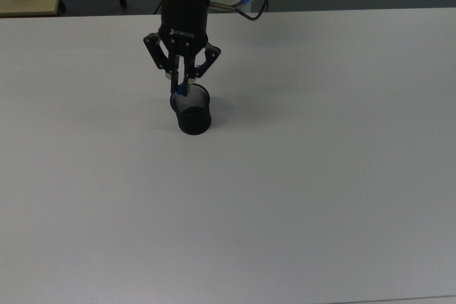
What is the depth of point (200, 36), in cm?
62.7
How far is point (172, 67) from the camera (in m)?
0.663
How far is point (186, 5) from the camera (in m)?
0.579
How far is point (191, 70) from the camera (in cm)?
66.5
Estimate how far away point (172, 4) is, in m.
0.581
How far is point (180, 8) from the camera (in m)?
0.582
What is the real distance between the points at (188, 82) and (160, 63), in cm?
5.8
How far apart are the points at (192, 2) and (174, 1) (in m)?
0.028
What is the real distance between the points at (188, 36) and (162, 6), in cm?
6.1
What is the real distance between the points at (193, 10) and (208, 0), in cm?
4.0
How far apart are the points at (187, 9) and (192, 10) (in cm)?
0.9
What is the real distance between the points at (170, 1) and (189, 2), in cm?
2.9
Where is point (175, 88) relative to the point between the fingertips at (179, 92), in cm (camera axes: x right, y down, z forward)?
-0.7, -0.9, 0.1
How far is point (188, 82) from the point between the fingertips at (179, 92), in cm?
3.2
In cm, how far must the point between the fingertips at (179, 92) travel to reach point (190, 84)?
3.3
